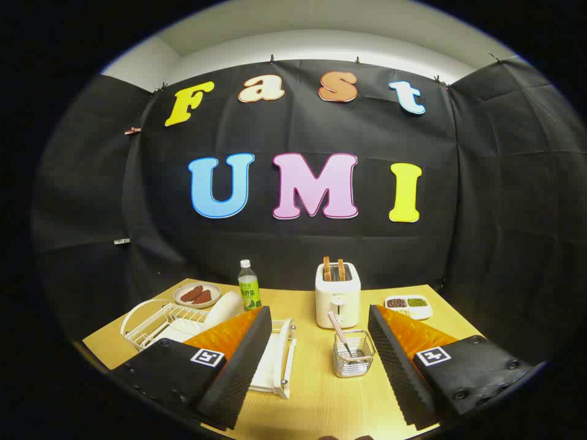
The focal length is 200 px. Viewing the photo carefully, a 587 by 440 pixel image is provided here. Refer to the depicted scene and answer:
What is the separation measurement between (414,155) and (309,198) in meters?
0.554

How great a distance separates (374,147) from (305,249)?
601 mm

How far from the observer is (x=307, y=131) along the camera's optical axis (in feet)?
2.626

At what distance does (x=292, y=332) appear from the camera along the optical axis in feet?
1.404

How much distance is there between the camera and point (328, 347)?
406 millimetres

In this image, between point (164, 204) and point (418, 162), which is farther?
point (164, 204)

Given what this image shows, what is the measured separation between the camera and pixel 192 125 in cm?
83.3

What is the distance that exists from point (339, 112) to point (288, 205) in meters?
0.547

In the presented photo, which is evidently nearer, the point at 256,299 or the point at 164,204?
the point at 256,299

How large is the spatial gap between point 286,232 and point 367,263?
1.306ft

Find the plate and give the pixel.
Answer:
[225,307]

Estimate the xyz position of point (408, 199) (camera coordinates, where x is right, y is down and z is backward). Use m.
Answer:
(0.512, -0.113, -0.794)

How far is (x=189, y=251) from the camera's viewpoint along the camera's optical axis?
90.1cm

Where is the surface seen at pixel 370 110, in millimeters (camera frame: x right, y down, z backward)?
(337, -607, -765)

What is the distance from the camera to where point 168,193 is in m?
0.875

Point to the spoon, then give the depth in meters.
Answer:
(339, 333), 0.344 meters

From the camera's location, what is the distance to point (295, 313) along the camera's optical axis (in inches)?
23.69

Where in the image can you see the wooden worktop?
(318,397)

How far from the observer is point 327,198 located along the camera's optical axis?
0.826 metres

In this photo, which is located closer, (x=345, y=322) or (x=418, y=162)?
(x=345, y=322)
